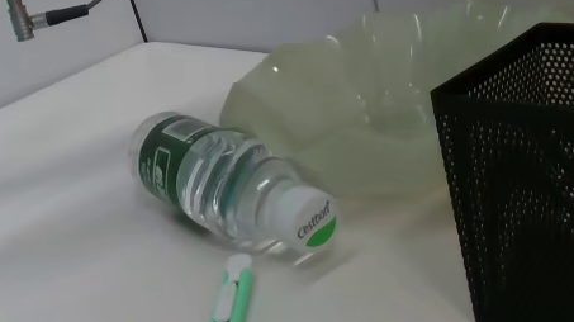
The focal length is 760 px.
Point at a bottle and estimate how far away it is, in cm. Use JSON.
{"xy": [210, 171], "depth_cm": 43.8}
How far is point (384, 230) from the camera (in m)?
0.42
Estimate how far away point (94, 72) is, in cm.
91.5
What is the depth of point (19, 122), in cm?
82.1
